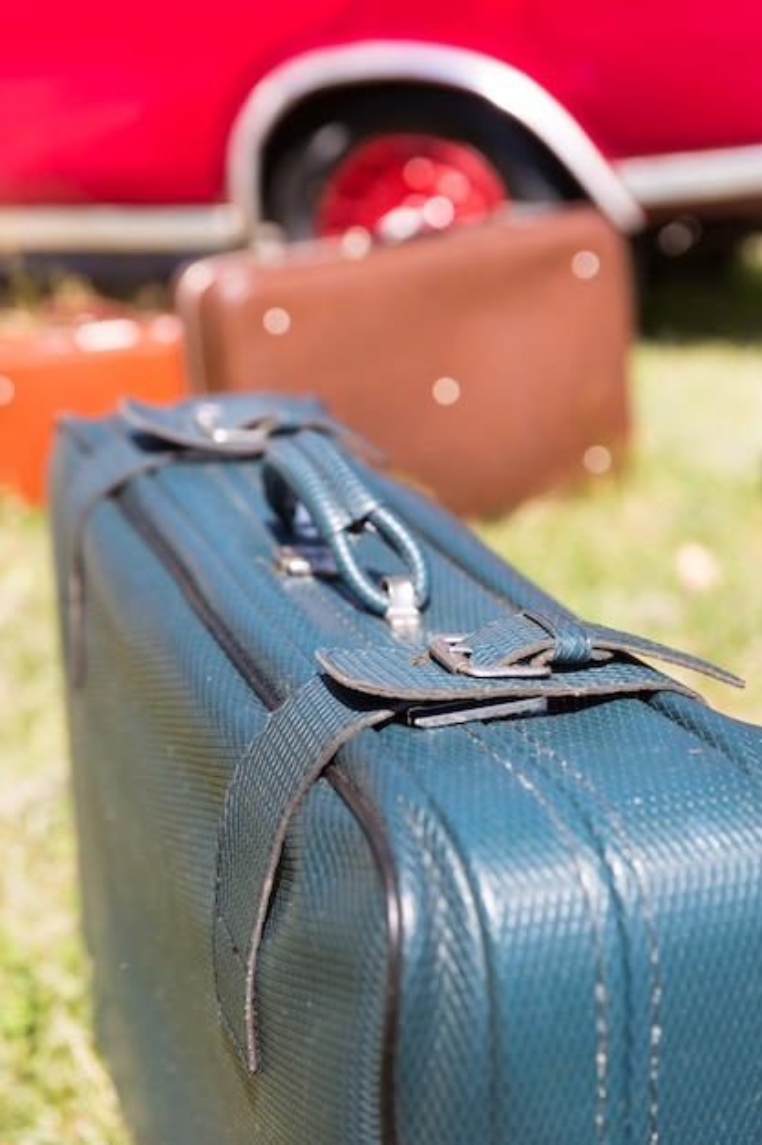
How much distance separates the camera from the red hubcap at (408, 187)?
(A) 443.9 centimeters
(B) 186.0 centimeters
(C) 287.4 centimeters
(A) 443.9 centimeters
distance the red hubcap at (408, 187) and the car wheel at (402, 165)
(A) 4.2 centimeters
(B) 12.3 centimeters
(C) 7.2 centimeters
(A) 4.2 centimeters
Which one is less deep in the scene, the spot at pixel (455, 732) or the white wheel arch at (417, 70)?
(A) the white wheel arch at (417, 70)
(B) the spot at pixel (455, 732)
(B) the spot at pixel (455, 732)
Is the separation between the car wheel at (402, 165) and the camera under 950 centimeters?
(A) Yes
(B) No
(A) Yes
